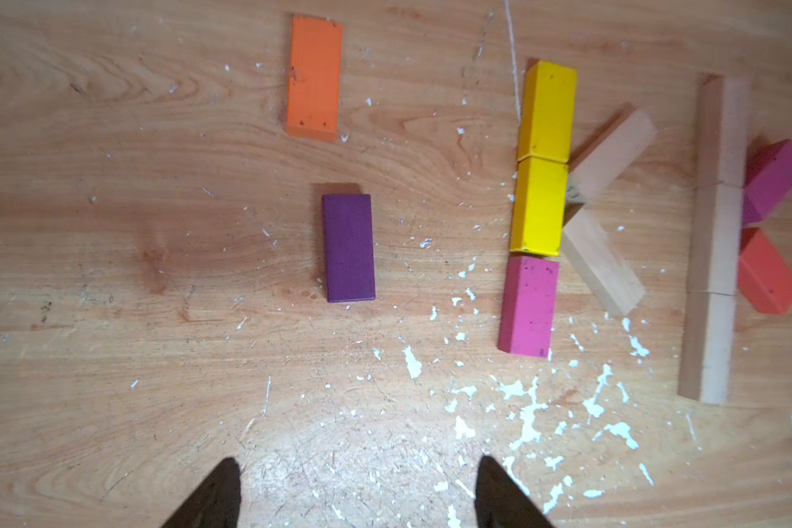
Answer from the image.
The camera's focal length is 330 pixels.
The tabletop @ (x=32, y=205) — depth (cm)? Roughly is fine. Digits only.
18

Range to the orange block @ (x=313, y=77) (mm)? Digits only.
192

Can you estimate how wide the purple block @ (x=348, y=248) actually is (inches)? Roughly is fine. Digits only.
1

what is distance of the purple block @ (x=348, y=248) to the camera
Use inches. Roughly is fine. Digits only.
8

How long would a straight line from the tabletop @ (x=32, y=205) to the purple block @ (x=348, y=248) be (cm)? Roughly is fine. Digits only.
17

